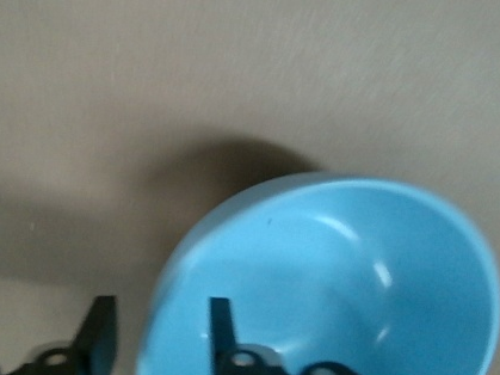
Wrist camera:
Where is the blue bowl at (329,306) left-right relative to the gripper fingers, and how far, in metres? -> right by 0.072 metres
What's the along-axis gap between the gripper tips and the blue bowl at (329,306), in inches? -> about 1.5 inches
